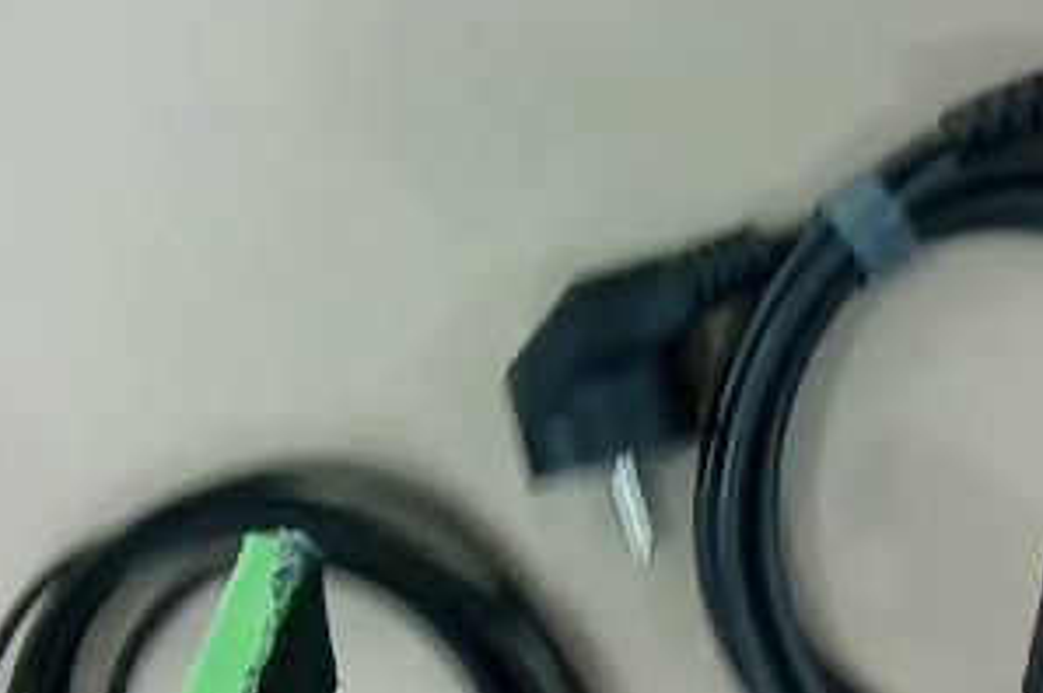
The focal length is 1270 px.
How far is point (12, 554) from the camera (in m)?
0.29
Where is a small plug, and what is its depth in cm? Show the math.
Location: (603, 372)
Endpoints: (541, 329), (696, 395)
Apparent size = √((696 - 541)² + (395 - 329)²) = 168 px
Actual size ≈ 3.3 cm
Distance from the camera = focal length × actual size / apparent size = 1270 × 3.3 / 168 = 24.9 cm
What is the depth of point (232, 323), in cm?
28.7
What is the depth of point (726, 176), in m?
0.27
